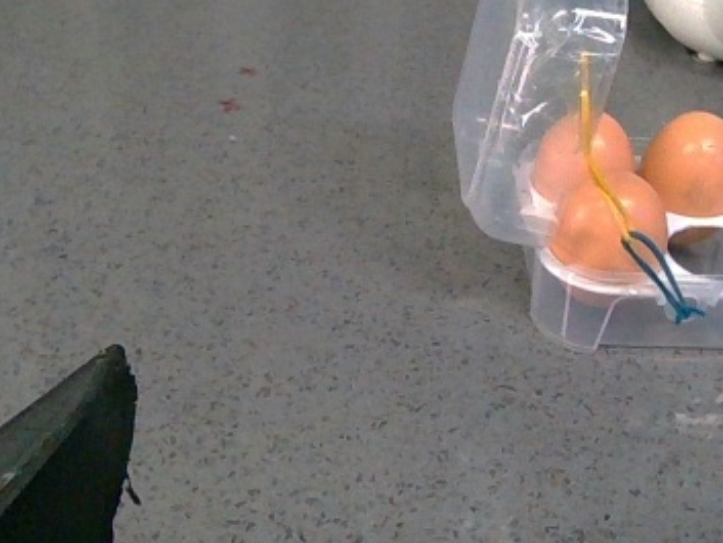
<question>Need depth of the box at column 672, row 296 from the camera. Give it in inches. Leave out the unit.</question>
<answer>11</answer>
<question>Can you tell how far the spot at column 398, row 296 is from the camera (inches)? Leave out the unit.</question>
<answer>13</answer>
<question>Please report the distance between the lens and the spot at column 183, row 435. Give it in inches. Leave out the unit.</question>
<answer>11</answer>
